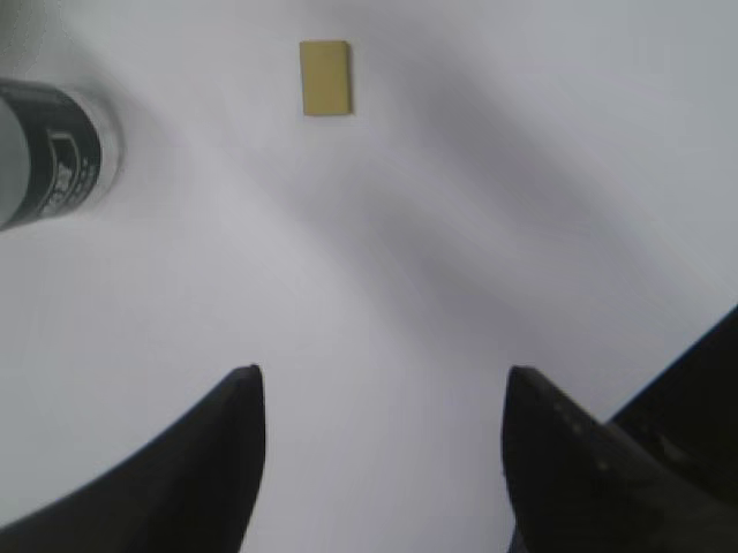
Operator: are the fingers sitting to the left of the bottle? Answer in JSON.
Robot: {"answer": false}
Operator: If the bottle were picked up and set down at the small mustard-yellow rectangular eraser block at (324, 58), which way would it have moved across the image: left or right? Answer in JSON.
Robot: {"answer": "right"}
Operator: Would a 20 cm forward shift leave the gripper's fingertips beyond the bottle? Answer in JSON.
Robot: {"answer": true}
